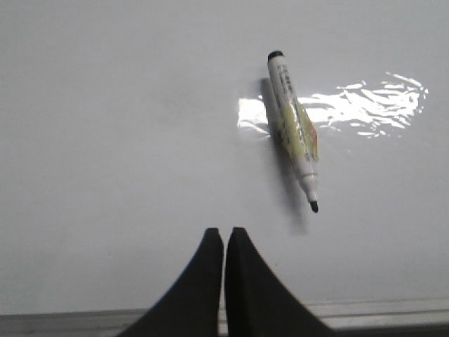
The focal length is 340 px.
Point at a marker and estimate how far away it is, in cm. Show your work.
Position in the image: (297, 130)
Opposite edges: (280, 137), (312, 124)
Span in the image = √((312 - 280)² + (137 - 124)²) = 35 px
True span ≈ 2.7 cm
Depth = focal length · true span / span in the image = 340 · 2.7 / 35 = 26.2 cm
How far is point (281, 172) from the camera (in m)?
0.27
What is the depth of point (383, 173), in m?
0.27
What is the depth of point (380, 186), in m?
0.27
